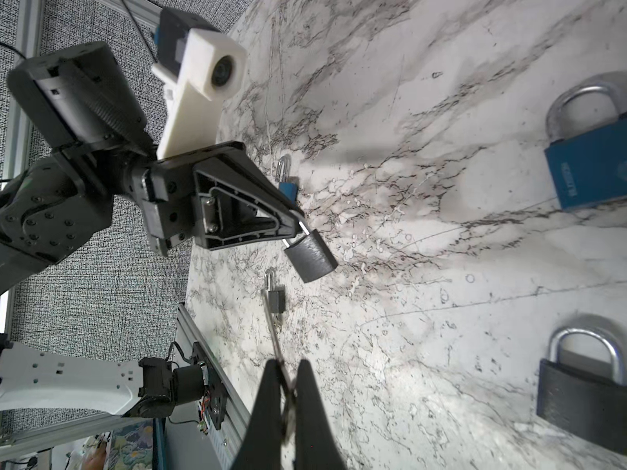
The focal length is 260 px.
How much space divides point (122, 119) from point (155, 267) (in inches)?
25.95

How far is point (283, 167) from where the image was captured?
0.39 meters

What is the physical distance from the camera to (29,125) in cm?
53.2

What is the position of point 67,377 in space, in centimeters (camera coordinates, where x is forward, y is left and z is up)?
(34.9, 34.5, -18.8)

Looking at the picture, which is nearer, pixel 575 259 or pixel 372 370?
pixel 575 259

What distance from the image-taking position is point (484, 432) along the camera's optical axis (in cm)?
18.1

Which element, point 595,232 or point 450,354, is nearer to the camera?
point 595,232

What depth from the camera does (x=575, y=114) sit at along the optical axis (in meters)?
0.16

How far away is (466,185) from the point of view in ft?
0.65

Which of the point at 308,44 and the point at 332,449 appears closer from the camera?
the point at 332,449

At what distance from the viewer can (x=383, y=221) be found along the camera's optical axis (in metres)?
0.25

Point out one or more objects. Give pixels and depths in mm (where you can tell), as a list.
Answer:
- grey padlock (311, 255): 177 mm
- key (274, 329)

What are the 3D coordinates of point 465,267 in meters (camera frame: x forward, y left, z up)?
(0.196, -0.107, -0.021)

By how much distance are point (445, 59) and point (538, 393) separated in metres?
0.22

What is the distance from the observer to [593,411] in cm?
13.8

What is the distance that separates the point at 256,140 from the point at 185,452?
2.286 ft

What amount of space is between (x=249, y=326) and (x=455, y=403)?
0.32 meters

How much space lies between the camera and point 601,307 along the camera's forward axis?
0.15m
